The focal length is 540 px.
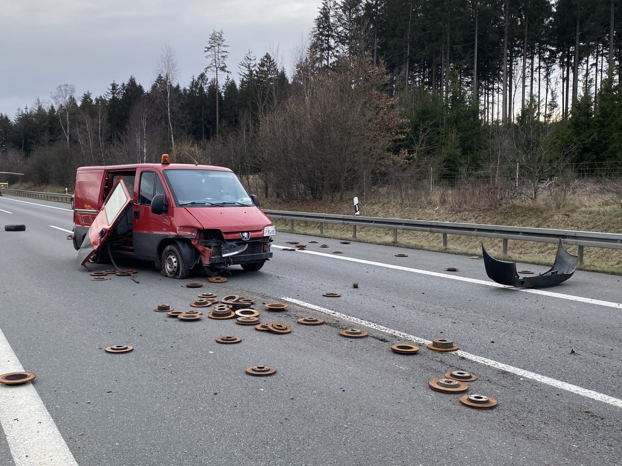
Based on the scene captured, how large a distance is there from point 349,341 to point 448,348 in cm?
95

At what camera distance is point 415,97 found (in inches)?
1461

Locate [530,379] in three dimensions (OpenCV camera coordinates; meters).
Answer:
(1.77, 1.19, 4.46)

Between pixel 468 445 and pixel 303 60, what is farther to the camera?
pixel 303 60

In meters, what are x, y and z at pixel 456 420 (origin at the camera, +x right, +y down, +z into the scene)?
(0.97, 1.25, 3.66)

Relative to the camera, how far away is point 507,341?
5.55 metres

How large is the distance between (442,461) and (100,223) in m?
8.32

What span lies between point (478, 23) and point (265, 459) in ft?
152

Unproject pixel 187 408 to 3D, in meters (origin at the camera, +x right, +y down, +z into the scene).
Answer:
(-0.88, 1.24, 3.78)

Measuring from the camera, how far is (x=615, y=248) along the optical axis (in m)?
10.3

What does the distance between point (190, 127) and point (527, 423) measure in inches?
2497

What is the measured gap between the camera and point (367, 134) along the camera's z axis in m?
23.4

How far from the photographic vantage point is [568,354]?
5.15 metres

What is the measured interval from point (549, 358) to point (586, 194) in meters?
13.5

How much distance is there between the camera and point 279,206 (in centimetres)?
2641

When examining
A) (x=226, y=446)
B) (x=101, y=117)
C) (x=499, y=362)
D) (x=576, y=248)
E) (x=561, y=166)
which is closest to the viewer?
(x=226, y=446)

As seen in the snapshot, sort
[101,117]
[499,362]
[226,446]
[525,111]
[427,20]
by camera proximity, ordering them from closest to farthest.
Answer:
[226,446] → [499,362] → [525,111] → [427,20] → [101,117]

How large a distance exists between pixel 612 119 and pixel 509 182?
9.56 m

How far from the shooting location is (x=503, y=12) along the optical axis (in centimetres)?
4303

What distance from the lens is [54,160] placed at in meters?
59.6

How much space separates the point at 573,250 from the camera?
13.4 meters

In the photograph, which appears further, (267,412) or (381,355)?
(381,355)

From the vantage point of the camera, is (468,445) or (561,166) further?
(561,166)
